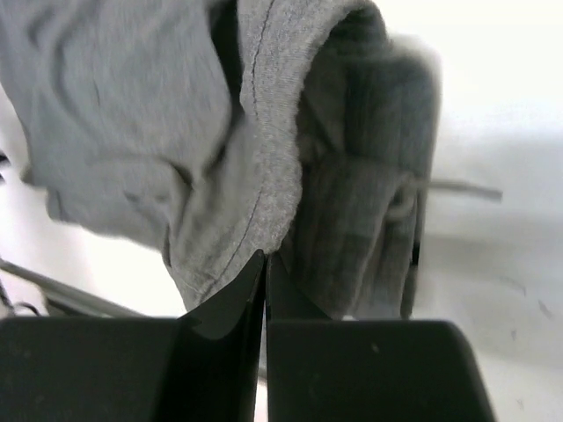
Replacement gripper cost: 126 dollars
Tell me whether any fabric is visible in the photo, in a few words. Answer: Yes, there is fabric.
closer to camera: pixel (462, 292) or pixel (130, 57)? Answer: Pixel (462, 292).
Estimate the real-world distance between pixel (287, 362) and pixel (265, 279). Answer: 8.0 cm.
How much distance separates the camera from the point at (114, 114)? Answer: 31.8 cm.
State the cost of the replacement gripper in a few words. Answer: 126 dollars
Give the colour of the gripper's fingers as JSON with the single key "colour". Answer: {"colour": "black"}
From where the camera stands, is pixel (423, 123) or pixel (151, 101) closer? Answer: Pixel (423, 123).
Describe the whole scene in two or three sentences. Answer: A crumpled piece of grey fabric lies on a white surface, with folds and darker shaded areas. The black tips of a gripper reach in from the bottom of the view, close to the fabric. A dark strip and some blurry dark shapes show near the left edge.
